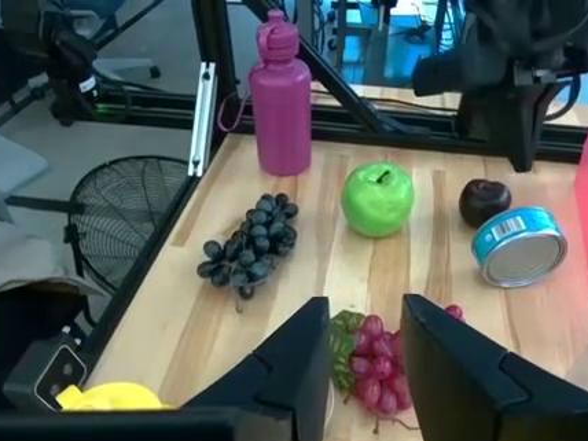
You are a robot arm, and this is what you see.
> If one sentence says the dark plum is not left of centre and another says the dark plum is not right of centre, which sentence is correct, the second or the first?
the first
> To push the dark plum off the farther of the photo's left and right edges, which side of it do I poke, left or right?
right
